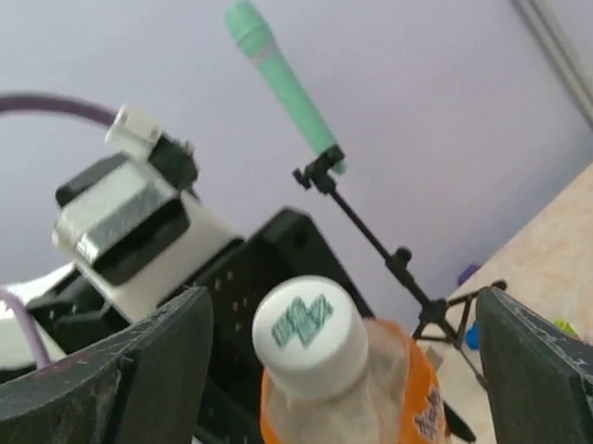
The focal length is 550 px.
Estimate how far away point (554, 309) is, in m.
0.66
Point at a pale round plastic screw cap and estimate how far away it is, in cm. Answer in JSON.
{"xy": [309, 332], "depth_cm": 14.5}
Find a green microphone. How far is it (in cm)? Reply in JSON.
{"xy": [246, 23], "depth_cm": 62.9}
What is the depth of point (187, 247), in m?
0.24
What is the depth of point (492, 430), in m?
0.57
